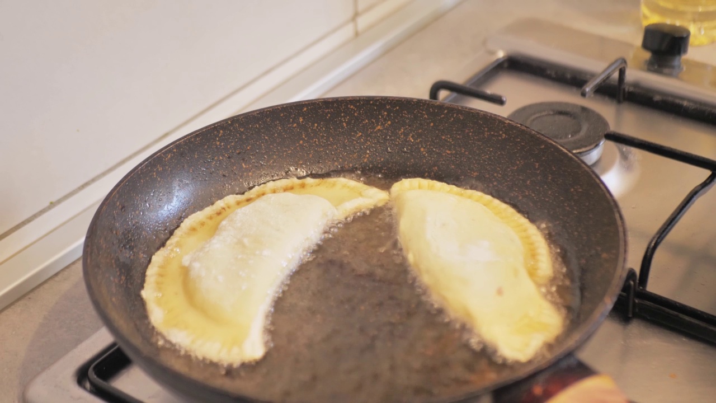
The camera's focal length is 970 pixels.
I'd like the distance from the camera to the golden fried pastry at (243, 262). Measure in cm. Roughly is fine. Approximately 55 cm.
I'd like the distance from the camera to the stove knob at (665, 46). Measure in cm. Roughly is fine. Approximately 70 cm.
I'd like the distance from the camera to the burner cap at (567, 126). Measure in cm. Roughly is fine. Approximately 65 cm.
